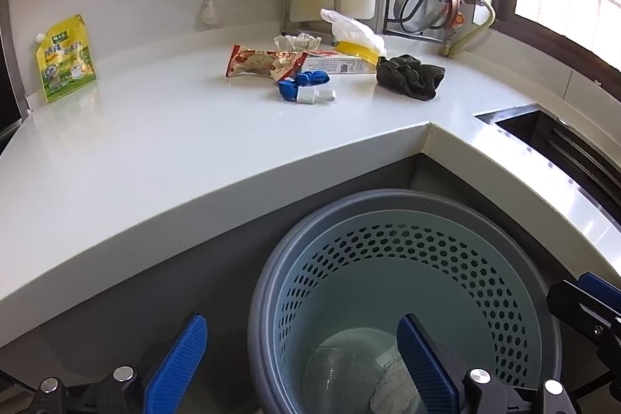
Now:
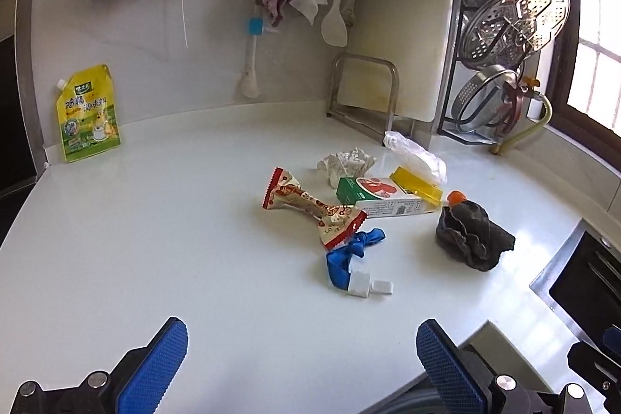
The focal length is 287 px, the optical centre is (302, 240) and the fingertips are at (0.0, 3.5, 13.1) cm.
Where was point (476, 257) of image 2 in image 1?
[412, 85]
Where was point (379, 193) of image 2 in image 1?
[322, 55]
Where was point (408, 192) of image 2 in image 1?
[349, 54]
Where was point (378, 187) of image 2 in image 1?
[322, 52]
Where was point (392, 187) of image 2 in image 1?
[335, 53]
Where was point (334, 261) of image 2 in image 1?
[283, 83]
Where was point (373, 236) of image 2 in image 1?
[317, 75]
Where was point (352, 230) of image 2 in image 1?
[298, 67]
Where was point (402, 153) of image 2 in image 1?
[339, 23]
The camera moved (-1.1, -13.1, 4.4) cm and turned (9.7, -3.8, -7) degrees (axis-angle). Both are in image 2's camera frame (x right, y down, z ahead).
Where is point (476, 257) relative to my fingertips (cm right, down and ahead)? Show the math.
In image 1: (412, 85)
Lens distortion: too large to triangulate
Estimated depth: about 26.0 cm
Right of the camera: about 18.3 cm
Down from the camera: about 1.8 cm
From the fingertips = (right, down, depth) - fingertips = (18.3, 1.8, 26.0) - (0.0, 3.5, 13.1) = (18.3, -1.7, 12.9) cm
Would closing now pinch that exact spot? no
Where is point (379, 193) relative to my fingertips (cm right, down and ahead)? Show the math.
In image 1: (322, 55)
Lens distortion: too large to triangulate
Estimated depth: about 31.4 cm
Right of the camera: about 8.7 cm
Down from the camera: about -5.3 cm
From the fingertips = (right, down, depth) - fingertips = (8.7, -5.3, 31.4) - (0.0, 3.5, 13.1) = (8.7, -8.8, 18.3) cm
Would closing now pinch that exact spot? no
